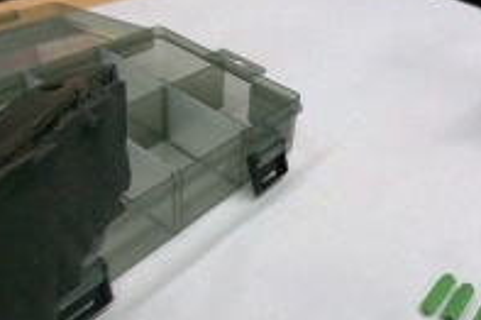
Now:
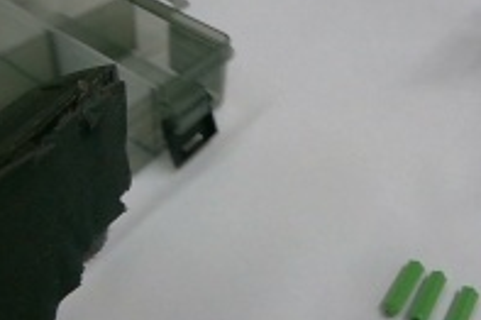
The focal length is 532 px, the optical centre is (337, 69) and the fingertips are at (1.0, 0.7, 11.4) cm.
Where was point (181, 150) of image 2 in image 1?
[261, 182]
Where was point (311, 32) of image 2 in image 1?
[363, 97]
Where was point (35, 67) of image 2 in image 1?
[148, 117]
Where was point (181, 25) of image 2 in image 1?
[261, 86]
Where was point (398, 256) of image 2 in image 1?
[435, 270]
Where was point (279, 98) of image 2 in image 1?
[337, 148]
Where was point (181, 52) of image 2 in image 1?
[259, 108]
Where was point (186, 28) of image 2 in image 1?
[265, 88]
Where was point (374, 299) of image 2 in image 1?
[414, 302]
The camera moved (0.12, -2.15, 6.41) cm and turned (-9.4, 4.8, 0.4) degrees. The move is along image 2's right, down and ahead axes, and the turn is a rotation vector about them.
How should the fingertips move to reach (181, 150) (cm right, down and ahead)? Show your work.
Same point in image 1: (261, 182)
Lens distortion: small
Without the rotation = (261, 182) rotated by (9.4, -4.8, -0.4) degrees = (217, 95)
Disparity in y = 95 - 150 = -55 px
Pixels from centre = 95 - 69 = 26 px
Depth = (focal length × move down - pixels from centre × move ahead) / disparity = (532 × (-2.15) - 26 × 6.41) / (-55) = (-1143.8 - 166.66) / (-55) = -1310.46 / (-55) = 23.8 cm
Right of the camera = (x - centre x) × depth / focal length = (181 - 337) × 23.8 / 532 = -7.0 cm
Down from the camera = (y - centre y) × depth / focal length = (150 - 69) × 23.8 / 532 = 3.6 cm
Offset = (right, down, depth) - fingertips = (-7.0, 3.6, 23.8) - (1.0, 0.7, 11.4) = (-8.0, 2.9, 12.4) cm
Would closing now pinch that exact spot? no
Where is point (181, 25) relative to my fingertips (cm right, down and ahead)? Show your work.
Same point in image 1: (261, 86)
Lens distortion: small
Without the rotation = (261, 86) rotated by (9.4, -4.8, -0.4) degrees = (214, -1)
Disparity in x = 214 - 181 = 33 px
Pixels from centre = 214 - 337 = -123 px
Depth = (focal length × move right - pixels from centre × move ahead) / disparity = (532 × 0.12 - (-123) × 6.41) / 33 = (63.84 - (-788.43)) / 33 = 852.27 / 33 = 25.8 cm
Right of the camera = (x - centre x) × depth / focal length = (181 - 337) × 25.8 / 532 = -7.6 cm
Down from the camera = (y - centre y) × depth / focal length = (25 - 69) × 25.8 / 532 = -2.1 cm
Offset = (right, down, depth) - fingertips = (-7.6, -2.1, 25.8) - (1.0, 0.7, 11.4) = (-8.6, -2.8, 14.4) cm
Would closing now pinch that exact spot? no
